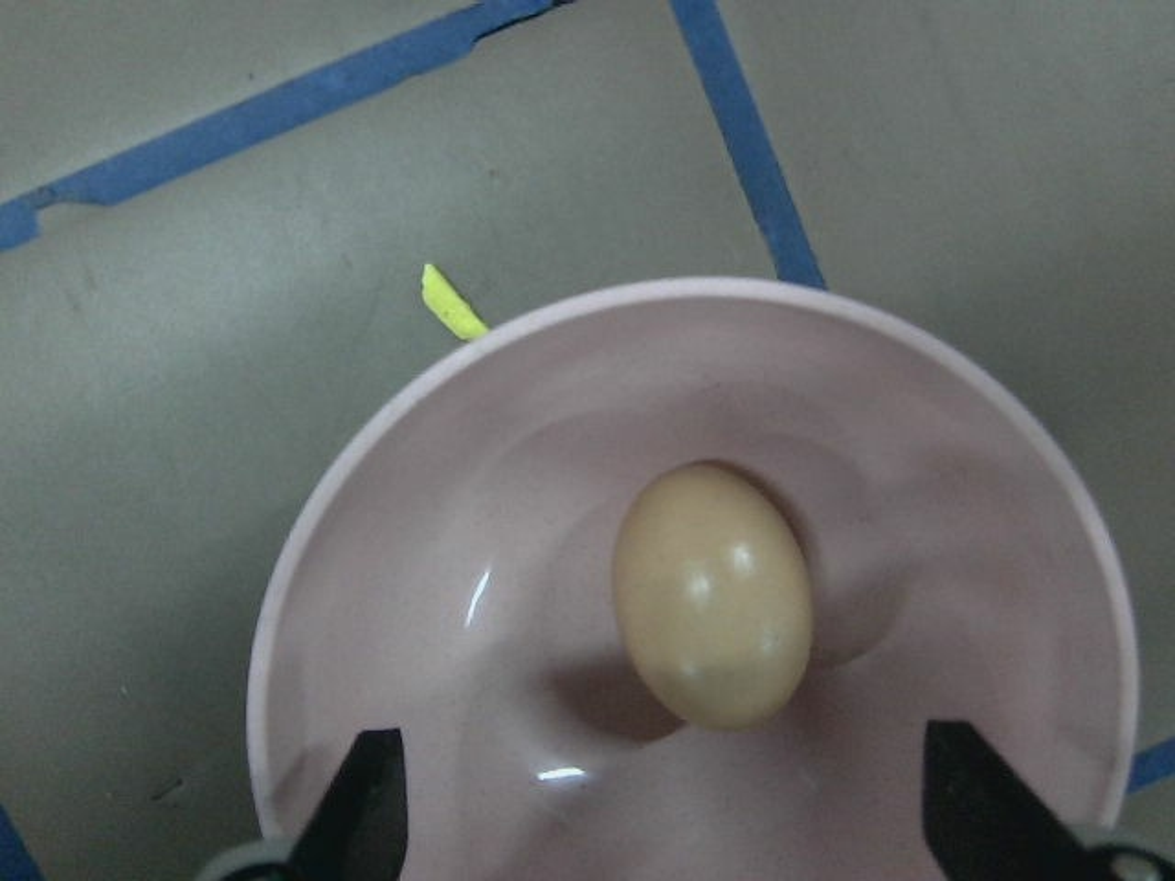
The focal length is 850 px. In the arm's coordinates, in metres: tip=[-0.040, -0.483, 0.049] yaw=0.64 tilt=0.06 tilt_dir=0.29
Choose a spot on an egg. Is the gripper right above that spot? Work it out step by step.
Egg: pixel (711, 591)
Spot straight below the gripper: (644, 697)
Gap right in the picture ≈ 0.013 m
Gap up in the picture ≈ 0.024 m
Picture right, in the arm's axes = (cos(yaw), sin(yaw)) = (cos(0.64), sin(0.64)) = (0.802, 0.597)
Picture up, in the arm's axes = (-sin(yaw), cos(yaw)) = (-0.597, 0.802)
Move = gap right × picture right + gap up × picture up = 0.013 × (0.802, 0.597) + 0.024 × (-0.597, 0.802) = (-0.004, 0.027) m
Target = tip + move = (-0.040, -0.483) + (-0.004, 0.027) = (-0.044, -0.456) m
Distance to move = √((-0.004)² + 0.027²) = 0.027 m
Lined up (within 0.02 m)? 0.027 ≥ 0.02, so no
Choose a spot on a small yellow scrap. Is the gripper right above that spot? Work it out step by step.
Small yellow scrap: pixel (447, 303)
Spot straight below the gripper: (644, 697)
Gap right in the picture ≈ -0.043 m
Gap up in the picture ≈ 0.084 m
Picture right, in the arm's axes = (cos(yaw), sin(yaw)) = (cos(0.64), sin(0.64)) = (0.802, 0.597)
Picture up, in the arm's axes = (-sin(yaw), cos(yaw)) = (-0.597, 0.802)
Move = gap right × picture right + gap up × picture up = -0.043 × (0.802, 0.597) + 0.084 × (-0.597, 0.802) = (-0.085, 0.042) m
Target = tip + move = (-0.040, -0.483) + (-0.085, 0.042) = (-0.125, -0.441) m
Distance to move = √((-0.085)² + 0.042²) = 0.095 m
Lined up (within 0.02 m)? 0.095 ≥ 0.02, so no
